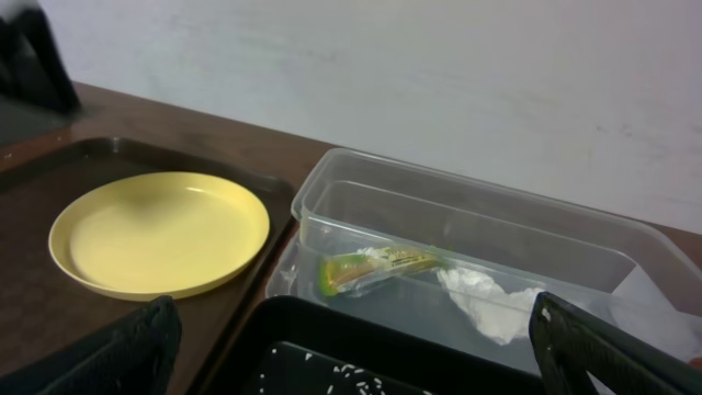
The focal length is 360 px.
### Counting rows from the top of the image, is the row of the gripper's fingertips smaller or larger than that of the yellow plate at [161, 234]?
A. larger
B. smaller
A.

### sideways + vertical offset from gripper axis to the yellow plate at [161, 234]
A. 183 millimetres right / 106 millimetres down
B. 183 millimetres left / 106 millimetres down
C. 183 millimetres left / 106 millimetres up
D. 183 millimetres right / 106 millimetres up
B.

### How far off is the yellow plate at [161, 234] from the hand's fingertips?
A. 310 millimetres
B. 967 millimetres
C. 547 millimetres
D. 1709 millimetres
A.

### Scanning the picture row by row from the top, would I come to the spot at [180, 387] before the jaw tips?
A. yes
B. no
B.

